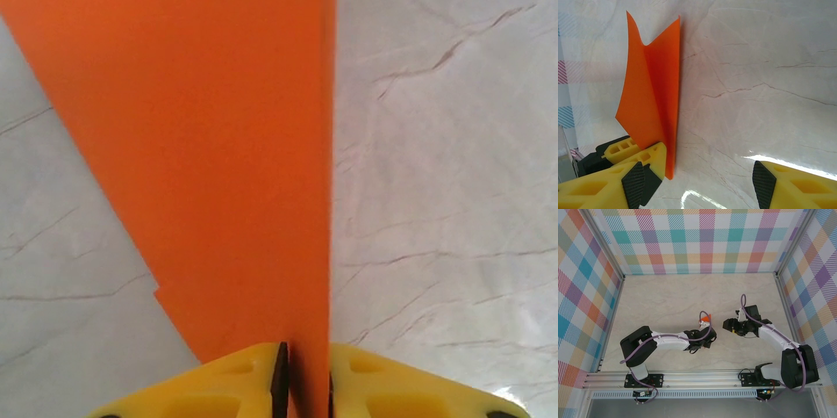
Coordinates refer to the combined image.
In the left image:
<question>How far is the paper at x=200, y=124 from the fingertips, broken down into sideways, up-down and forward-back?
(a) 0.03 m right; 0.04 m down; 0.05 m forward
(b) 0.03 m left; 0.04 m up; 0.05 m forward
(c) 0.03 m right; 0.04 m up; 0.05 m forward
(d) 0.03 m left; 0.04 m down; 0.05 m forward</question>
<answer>(b) 0.03 m left; 0.04 m up; 0.05 m forward</answer>
